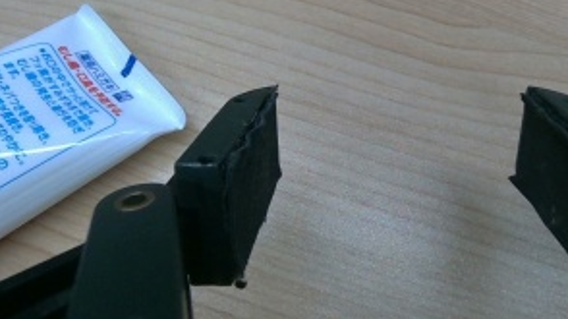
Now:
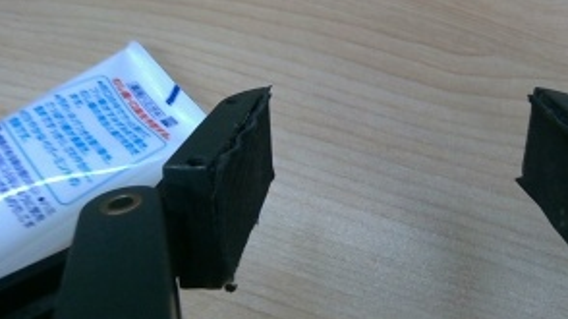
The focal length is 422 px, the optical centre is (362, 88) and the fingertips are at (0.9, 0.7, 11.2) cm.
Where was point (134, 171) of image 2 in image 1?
[76, 151]
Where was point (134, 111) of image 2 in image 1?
[82, 83]
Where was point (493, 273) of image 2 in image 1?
[485, 269]
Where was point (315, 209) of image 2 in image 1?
[287, 195]
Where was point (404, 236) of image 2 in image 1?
[387, 227]
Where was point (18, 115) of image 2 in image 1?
out of view
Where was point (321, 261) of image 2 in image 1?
[300, 255]
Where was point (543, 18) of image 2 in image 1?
out of view
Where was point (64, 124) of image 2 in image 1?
out of view
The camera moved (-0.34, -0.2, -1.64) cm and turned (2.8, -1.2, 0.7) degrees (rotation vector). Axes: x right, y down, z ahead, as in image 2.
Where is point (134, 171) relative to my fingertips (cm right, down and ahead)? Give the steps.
In image 1: (76, 151)
Lens distortion: small
Without the rotation = (76, 151) rotated by (-2.8, 1.2, -0.7) degrees = (87, 175)
Parallax in x = 87 − 134 = -47 px
Pixels from centre = 87 − 362 = -275 px
Depth = (focal length × move right − pixels from centre × move ahead) / parallax = (422 × (-0.34) − (-275) × (-1.64)) / (-47) = (-143.48 − 451) / (-47) = -594.48 / (-47) = 12.6 cm
Right of the camera = (x − centre x) × depth / focal length = (134 − 362) × 12.6 / 422 = -6.8 cm
Down from the camera = (y − centre y) × depth / focal length = (171 − 88) × 12.6 / 422 = 2.5 cm
From the fingertips = (right, down, depth) − fingertips = (-6.8, 2.5, 12.6) − (0.9, 0.7, 11.2) = (-7.7, 1.8, 1.4) cm
Between the fingers? no
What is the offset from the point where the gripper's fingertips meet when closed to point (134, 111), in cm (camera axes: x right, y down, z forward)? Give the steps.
In image 1: (82, 83)
Lens distortion: small
Without the rotation = (82, 83) rotated by (-2.8, 1.2, -0.7) degrees = (94, 107)
Parallax in x = 94 − 134 = -40 px
Pixels from centre = 94 − 362 = -268 px
Depth = (focal length × move right − pixels from centre × move ahead) / parallax = (422 × (-0.34) − (-268) × (-1.64)) / (-40) = (-143.48 − 439.52) / (-40) = -583 / (-40) = 14.6 cm
Right of the camera = (x − centre x) × depth / focal length = (134 − 362) × 14.6 / 422 = -7.9 cm
Down from the camera = (y − centre y) × depth / focal length = (111 − 88) × 14.6 / 422 = 0.8 cm
From the fingertips = (right, down, depth) − fingertips = (-7.9, 0.8, 14.6) − (0.9, 0.7, 11.2) = (-8.8, 0.1, 3.4) cm
Between the fingers? no
